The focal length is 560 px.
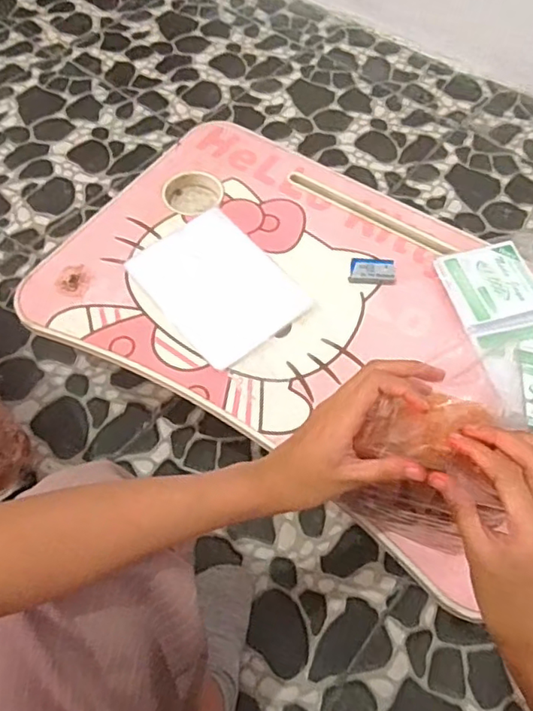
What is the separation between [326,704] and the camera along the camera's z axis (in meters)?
0.65

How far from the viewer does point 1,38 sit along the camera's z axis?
1205 millimetres

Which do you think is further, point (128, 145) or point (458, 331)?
point (128, 145)

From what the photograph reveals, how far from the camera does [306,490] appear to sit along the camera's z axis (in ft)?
1.26

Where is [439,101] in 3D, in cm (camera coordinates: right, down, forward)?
(35.8, -52.7, 114.7)

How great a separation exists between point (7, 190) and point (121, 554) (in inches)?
34.71

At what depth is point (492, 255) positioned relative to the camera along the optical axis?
0.64 metres

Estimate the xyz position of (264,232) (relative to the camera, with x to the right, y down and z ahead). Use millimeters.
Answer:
(-3, -147, 669)

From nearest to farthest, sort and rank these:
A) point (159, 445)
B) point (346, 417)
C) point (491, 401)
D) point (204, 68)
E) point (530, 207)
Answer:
point (346, 417)
point (491, 401)
point (159, 445)
point (530, 207)
point (204, 68)

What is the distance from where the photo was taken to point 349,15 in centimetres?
130.3

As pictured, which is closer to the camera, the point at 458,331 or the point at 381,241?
the point at 458,331

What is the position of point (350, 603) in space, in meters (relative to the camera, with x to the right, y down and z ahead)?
(0.103, 0.302, 0.699)

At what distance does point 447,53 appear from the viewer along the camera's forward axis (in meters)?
1.23

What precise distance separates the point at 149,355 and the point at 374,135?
2.459 ft

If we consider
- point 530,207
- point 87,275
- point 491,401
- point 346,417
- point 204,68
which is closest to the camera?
point 346,417

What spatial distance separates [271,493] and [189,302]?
0.29 metres

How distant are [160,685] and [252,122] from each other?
3.254ft

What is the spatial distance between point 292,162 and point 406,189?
392 millimetres

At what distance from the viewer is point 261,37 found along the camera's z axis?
1.23m

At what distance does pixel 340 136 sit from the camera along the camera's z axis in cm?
109.5

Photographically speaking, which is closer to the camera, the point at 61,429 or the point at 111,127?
the point at 61,429

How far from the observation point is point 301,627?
684 mm

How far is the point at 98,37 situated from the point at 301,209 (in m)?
0.85
